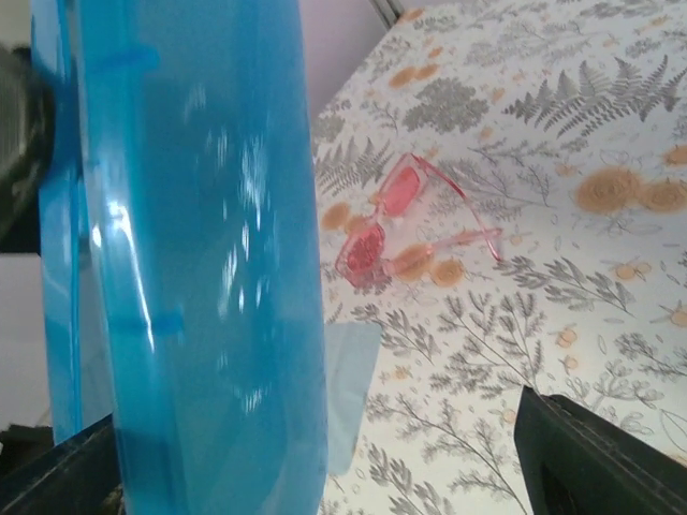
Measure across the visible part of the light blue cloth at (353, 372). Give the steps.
Real size ≈ 12.2 cm
Edge pixels: (353, 323), (353, 456)
Apparent size = 456 - 323 = 133 px
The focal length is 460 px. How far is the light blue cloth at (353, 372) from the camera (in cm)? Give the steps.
Depth = focal length × real size / apparent size = 460 × 12.2 / 133 = 42.2 cm
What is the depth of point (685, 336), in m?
0.281
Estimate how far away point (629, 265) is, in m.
0.324
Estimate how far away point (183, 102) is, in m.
0.084
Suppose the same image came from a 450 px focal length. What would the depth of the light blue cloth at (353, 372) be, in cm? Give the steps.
Depth = focal length × real size / apparent size = 450 × 12.2 / 133 = 41.3 cm
